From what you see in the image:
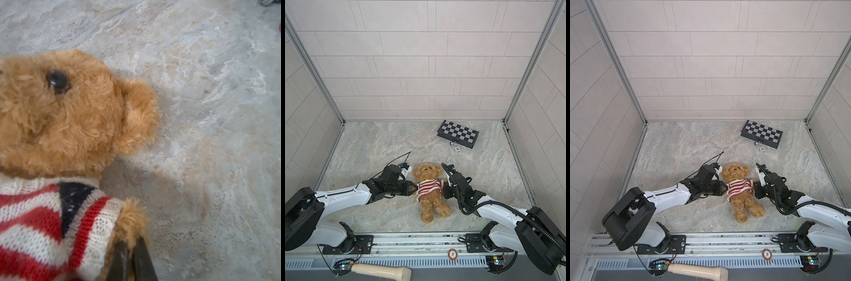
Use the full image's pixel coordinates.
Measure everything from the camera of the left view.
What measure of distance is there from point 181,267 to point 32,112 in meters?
0.157

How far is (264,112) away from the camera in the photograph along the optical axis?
0.163 meters

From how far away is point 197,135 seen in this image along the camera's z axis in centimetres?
16.3

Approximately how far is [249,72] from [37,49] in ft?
0.976

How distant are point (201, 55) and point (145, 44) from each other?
0.239ft

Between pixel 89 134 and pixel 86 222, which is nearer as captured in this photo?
pixel 86 222

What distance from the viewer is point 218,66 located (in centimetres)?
19.1

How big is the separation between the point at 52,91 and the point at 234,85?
176mm

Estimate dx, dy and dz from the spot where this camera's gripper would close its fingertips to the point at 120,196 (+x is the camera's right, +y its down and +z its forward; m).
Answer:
(-0.011, -0.006, 0.058)

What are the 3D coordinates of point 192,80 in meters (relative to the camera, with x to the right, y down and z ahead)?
(0.057, -0.062, 0.188)

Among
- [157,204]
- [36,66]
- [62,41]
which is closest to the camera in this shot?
[36,66]

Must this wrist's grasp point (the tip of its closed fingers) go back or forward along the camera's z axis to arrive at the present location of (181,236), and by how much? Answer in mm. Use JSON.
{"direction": "forward", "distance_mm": 40}

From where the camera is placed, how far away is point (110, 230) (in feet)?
0.262

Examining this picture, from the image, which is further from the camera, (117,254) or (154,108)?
(154,108)

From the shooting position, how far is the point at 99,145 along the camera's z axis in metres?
0.128

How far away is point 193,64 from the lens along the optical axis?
0.196m

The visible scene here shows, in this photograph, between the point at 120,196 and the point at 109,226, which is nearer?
the point at 109,226

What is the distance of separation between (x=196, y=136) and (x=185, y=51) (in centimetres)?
10.6

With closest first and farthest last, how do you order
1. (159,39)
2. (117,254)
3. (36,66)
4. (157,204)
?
1. (117,254)
2. (36,66)
3. (157,204)
4. (159,39)

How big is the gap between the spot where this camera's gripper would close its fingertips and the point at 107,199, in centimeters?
2.5

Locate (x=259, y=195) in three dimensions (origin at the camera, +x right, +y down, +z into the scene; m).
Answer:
(0.097, 0.043, 0.136)

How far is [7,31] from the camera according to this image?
11.23 inches

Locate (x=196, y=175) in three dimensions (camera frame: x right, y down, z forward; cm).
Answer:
(5.1, 3.1, 14.8)

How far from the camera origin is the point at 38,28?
27.4 centimetres

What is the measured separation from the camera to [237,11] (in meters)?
0.217

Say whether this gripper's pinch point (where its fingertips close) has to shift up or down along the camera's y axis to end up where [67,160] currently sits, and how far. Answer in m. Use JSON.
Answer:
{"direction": "up", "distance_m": 0.042}

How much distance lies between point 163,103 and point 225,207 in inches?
4.39
